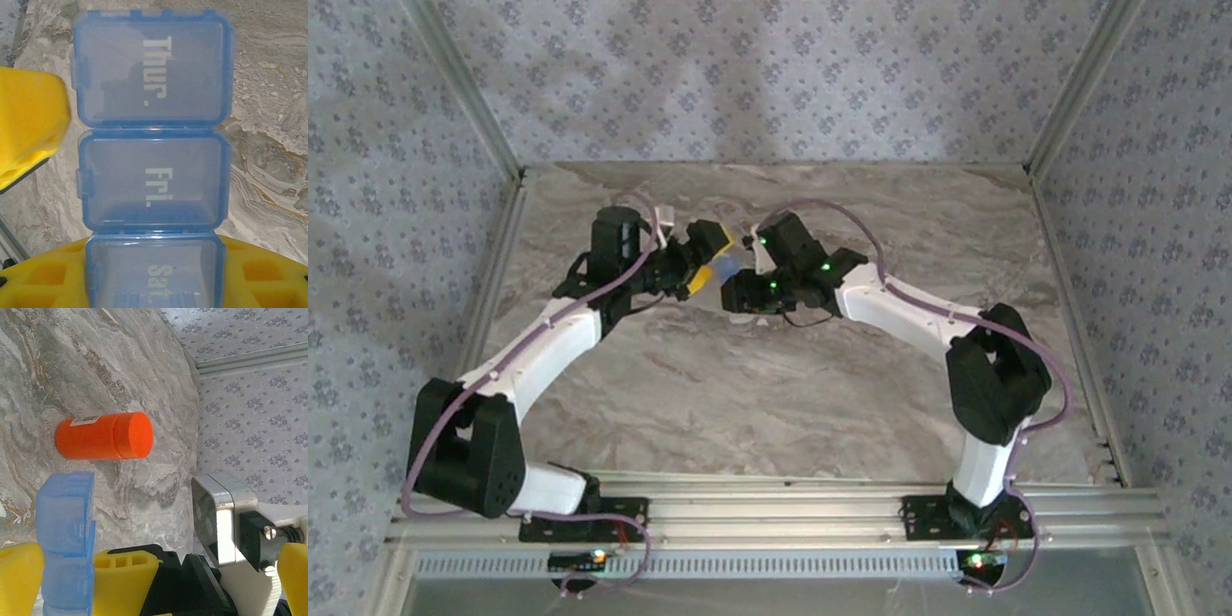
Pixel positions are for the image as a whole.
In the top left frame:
Camera distance of the point at column 154, row 147 (cm)?
6.3 cm
distance the pale blue translucent pill organiser near column 154, row 186 and the point at column 154, row 147
Give it in cm.
1.0 cm
How much more distant than the point at column 157, row 61 is the point at column 260, row 190 (cm)?
14.3 cm
Say how far the point at column 260, row 49 is from the point at column 230, row 184. Give it in cm.
11.6 cm
Which one is deeper in the image, the point at column 210, row 92 or the point at column 298, row 212?
The point at column 298, row 212
Hey, which is nearer the camera, the pale blue translucent pill organiser near column 154, row 186 or the point at column 260, row 49?
The pale blue translucent pill organiser near column 154, row 186
